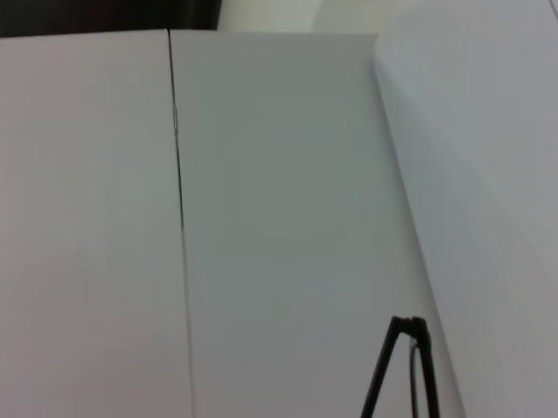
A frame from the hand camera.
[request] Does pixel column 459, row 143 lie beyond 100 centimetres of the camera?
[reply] No
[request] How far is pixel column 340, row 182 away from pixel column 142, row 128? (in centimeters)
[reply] 28.2 centimetres
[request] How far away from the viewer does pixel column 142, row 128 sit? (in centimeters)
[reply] 77.8 centimetres
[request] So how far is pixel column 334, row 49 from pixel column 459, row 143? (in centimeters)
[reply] 29.1 centimetres
